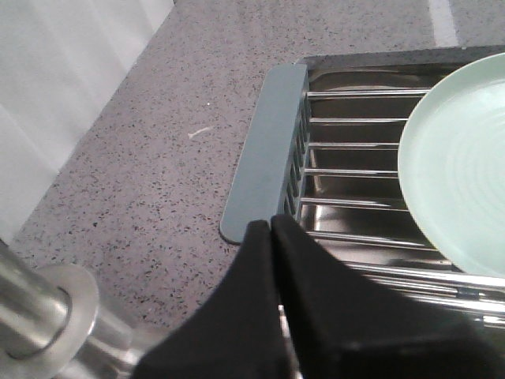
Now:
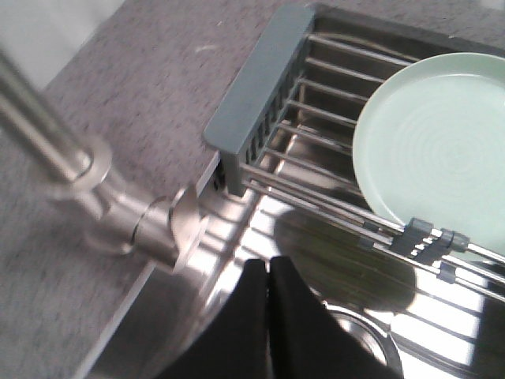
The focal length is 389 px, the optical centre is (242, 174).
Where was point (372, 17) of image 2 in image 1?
[371, 55]
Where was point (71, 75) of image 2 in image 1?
[51, 203]
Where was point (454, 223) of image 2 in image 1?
out of view
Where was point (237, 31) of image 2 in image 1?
[230, 106]
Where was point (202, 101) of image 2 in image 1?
[209, 190]
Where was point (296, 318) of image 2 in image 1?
on the gripper
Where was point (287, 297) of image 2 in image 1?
on the gripper
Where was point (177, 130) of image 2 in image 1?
[187, 233]
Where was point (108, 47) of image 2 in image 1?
[90, 162]
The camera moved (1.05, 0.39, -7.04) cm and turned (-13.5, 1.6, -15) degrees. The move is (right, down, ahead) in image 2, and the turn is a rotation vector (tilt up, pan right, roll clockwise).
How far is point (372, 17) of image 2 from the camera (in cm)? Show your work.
Same point in image 1: (371, 55)
Lens distortion: small
Without the rotation = (371, 55) rotated by (13.5, -1.6, 15) degrees = (412, -11)
Parallax in x = 412 − 372 = 40 px
Pixels from centre = 412 − 242 = 170 px
Depth = (focal length × move right − pixels from centre × move ahead) / parallax = (389 × 1.05 − 170 × (-7.04)) / 40 = (408.45 − (-1196.8)) / 40 = 1605.25 / 40 = 40.1 cm
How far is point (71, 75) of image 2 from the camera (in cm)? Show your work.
Same point in image 1: (51, 203)
Lens distortion: small
Without the rotation = (51, 203) rotated by (13.5, -1.6, 15) degrees = (43, 57)
Parallax in x = 43 − 71 = -28 px
Pixels from centre = 43 − 242 = -199 px
Depth = (focal length × move right − pixels from centre × move ahead) / parallax = (389 × 1.05 − (-199) × (-7.04)) / (-28) = (408.45 − 1400.96) / (-28) = -992.51 / (-28) = 35.4 cm
